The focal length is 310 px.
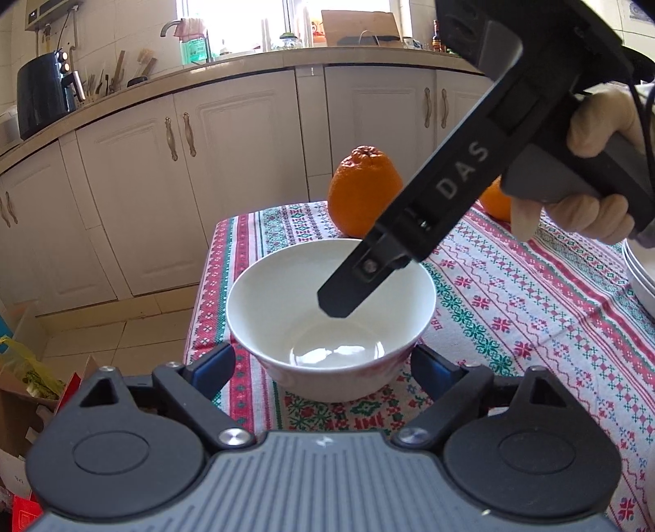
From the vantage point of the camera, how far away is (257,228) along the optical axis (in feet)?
1.16

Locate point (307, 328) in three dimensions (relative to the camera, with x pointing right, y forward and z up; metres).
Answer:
(-0.011, 0.193, -0.034)

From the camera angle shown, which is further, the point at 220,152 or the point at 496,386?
the point at 220,152

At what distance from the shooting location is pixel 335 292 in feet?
0.42

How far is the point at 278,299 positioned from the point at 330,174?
33.81 inches

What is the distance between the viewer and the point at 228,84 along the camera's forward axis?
73.8 centimetres

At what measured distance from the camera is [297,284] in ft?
0.63

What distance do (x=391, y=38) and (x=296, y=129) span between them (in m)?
0.78

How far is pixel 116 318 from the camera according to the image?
3.511ft

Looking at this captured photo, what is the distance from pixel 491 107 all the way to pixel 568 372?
0.18 m

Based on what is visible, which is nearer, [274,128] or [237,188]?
[274,128]

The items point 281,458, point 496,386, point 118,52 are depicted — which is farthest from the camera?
point 118,52

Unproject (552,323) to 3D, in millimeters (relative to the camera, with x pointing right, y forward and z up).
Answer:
(181, 190, -38)

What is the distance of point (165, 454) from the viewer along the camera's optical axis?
0.159ft

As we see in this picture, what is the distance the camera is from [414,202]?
8.7 cm

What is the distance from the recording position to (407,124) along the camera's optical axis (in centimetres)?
91.3

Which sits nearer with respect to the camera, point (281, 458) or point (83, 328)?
point (281, 458)

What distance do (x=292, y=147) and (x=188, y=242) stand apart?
479mm

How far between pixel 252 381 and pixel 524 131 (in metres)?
0.19

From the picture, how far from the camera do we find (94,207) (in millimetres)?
824

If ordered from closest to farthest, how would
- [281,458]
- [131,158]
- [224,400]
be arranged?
[281,458], [224,400], [131,158]

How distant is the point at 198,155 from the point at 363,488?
3.213 ft

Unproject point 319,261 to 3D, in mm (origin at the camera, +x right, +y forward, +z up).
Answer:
(-3, 197, 9)
